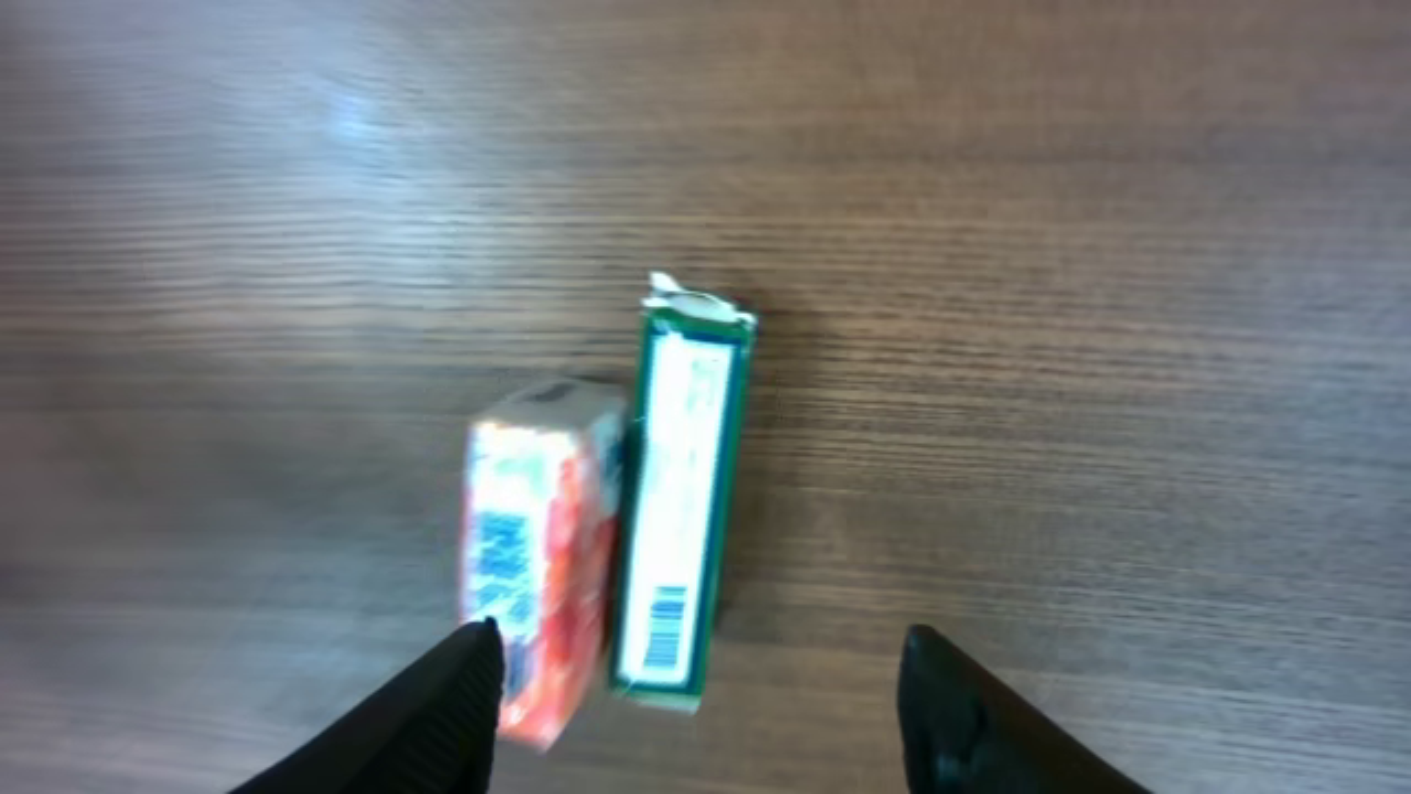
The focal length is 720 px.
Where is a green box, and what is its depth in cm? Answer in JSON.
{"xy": [697, 331], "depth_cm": 15.3}
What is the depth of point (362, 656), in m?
0.221
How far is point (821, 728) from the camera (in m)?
0.207
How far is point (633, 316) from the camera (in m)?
0.189
